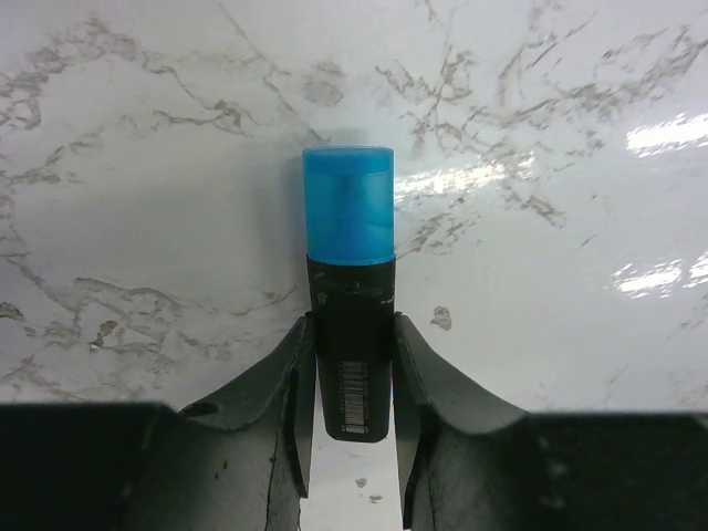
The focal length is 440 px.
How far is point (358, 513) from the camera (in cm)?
19.9
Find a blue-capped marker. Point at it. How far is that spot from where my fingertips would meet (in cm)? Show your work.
Where the fingertips would meet: at (355, 321), depth ~ 14.9 cm
Blue-capped marker: at (347, 179), depth ~ 11.9 cm
Ahead = object depth - fingertip depth = 11.9 - 14.9 = -3.0 cm
Right of the fingertips ~ -0.2 cm
Down from the fingertips ~ -4.2 cm
Straight-line distance = sqrt(ahead**2 + right**2 + down**2) = sqrt((-3.0)**2 + (-0.2)**2 + (-4.2)**2) = 5.2 cm
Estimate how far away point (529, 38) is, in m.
0.13
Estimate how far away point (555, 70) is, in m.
0.14
